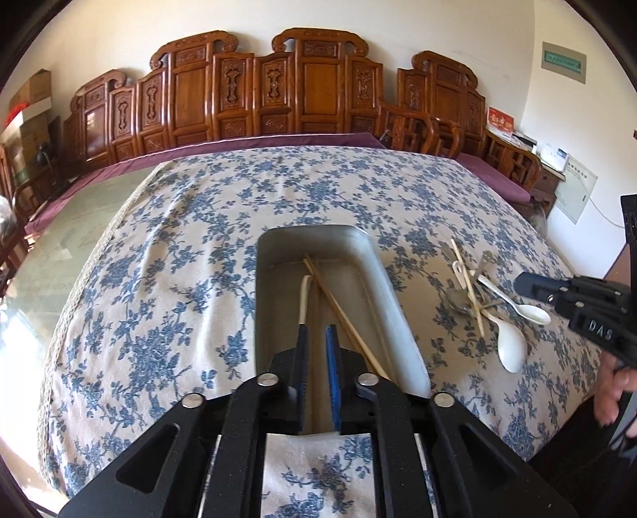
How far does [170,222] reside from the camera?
352 mm

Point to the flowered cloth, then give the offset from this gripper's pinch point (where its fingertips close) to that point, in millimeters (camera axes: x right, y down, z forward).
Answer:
[167, 303], offset (-174, 3, 114)

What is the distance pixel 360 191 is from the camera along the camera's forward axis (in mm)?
451

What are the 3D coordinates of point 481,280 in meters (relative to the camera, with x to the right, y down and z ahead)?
(0.231, 0.013, 0.292)

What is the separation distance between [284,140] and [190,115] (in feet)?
1.861

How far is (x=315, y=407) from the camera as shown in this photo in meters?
0.185

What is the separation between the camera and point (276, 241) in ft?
0.882

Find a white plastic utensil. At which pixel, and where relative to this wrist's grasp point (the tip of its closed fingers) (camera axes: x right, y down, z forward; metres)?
(305, 295), offset (-0.013, -0.010, 0.121)

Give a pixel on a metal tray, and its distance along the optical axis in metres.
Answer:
(392, 303), 0.208 metres

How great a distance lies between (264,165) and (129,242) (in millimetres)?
344

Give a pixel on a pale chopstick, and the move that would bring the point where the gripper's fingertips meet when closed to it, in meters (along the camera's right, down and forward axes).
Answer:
(470, 287), offset (0.198, -0.014, 0.144)

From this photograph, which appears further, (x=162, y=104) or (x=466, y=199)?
(x=162, y=104)

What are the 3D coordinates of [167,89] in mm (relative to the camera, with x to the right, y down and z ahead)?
(-819, -989, 859)

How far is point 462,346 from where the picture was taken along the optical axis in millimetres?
227

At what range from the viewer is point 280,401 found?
0.073 m

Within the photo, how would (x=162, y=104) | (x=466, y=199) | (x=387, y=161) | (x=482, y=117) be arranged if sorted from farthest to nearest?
1. (x=482, y=117)
2. (x=162, y=104)
3. (x=387, y=161)
4. (x=466, y=199)

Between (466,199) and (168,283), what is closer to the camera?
(168,283)

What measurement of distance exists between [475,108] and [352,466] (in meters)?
1.875

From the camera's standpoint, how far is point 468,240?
37.0 centimetres

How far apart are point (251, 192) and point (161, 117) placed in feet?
3.725

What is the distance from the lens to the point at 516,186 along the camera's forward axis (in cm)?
94.3
